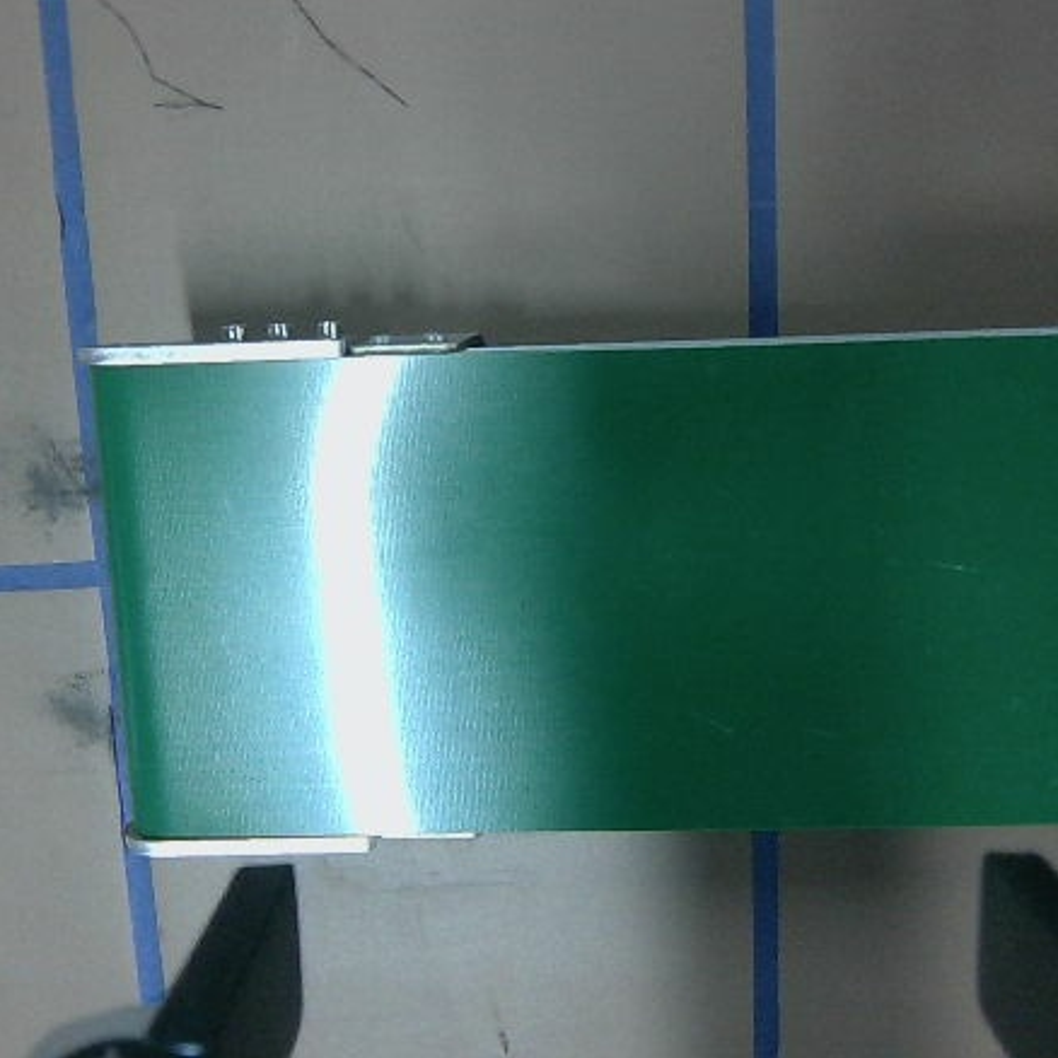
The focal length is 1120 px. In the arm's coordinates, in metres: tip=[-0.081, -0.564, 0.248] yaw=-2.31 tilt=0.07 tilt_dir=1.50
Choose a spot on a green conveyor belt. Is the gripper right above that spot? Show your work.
Green conveyor belt: at (967, 578)
Where the gripper would land: (614, 585)
Error right in the picture ≈ 0.107 m
Error up in the picture ≈ 0.001 m
Picture right, in the arm's axes = (cos(yaw), sin(yaw)) = (cos(-2.31), sin(-2.31)) = (-0.674, -0.739)
Picture up, in the arm's axes = (-sin(yaw), cos(yaw)) = (0.739, -0.674)
Move = error right · picture right + error up · picture up = 0.107 · (-0.674, -0.739) + 0.001 · (0.739, -0.674) = (-0.071, -0.080) m
Goal = tip + move = (-0.081, -0.564) + (-0.071, -0.080) = (-0.152, -0.644) m
Length of the move = √((-0.071)² + (-0.080)²) = 0.107 m
Lined up (within 0.02 m)? 0.107 ≥ 0.02, so no
